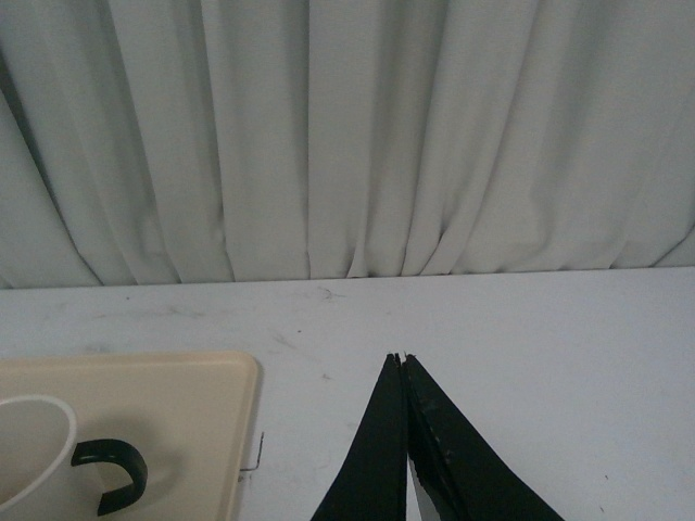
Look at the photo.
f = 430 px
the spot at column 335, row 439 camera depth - 14.9 in.
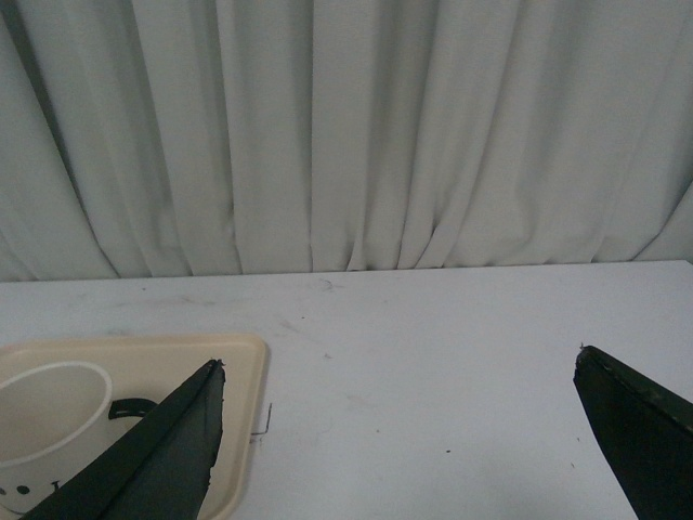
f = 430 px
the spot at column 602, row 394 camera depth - 3.5 in.
